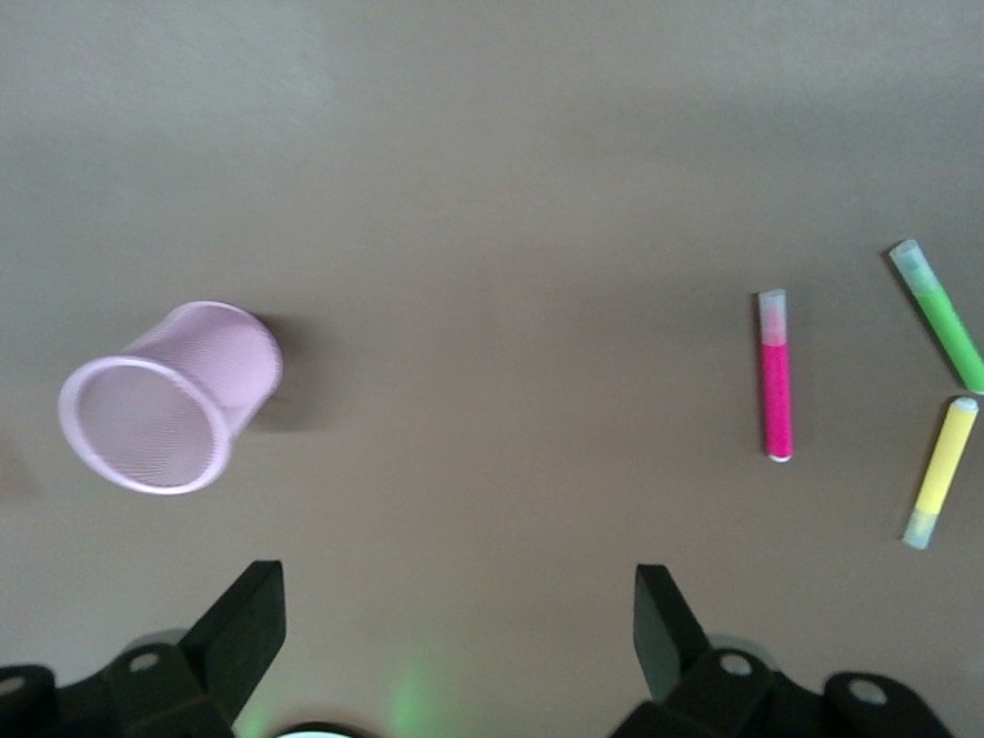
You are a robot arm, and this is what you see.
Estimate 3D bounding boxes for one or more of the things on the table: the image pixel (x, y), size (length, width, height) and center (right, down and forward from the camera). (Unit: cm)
- pink mesh pen holder: [165, 414]; [9.6, 8.8, 9.6]; [-19.5, 1.4, 37.8] cm

